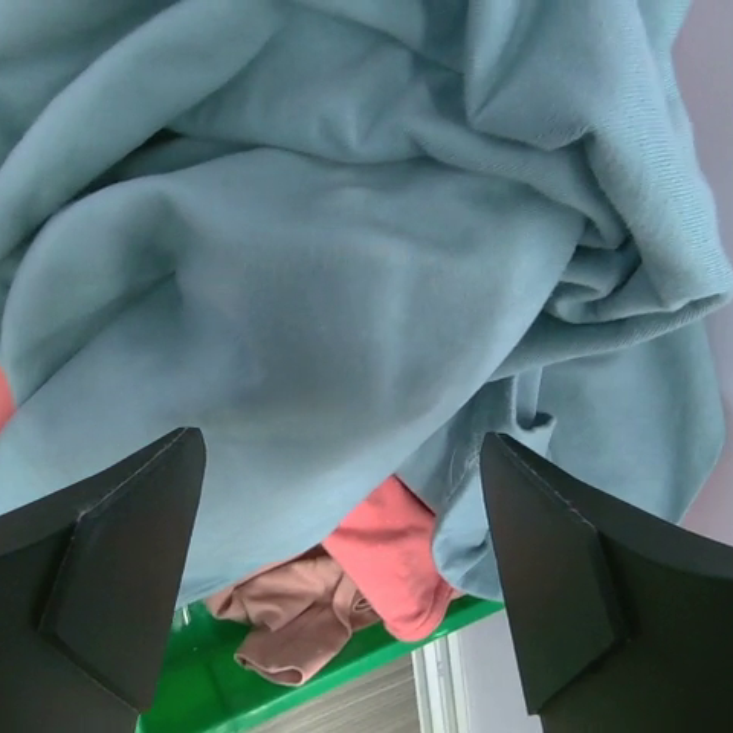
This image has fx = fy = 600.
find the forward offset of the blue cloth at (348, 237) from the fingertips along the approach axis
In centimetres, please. Only counting the approach direction, the blue cloth at (348, 237) is forward of the fingertip plane by 4.2 centimetres.
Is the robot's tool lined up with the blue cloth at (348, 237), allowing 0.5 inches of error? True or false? False
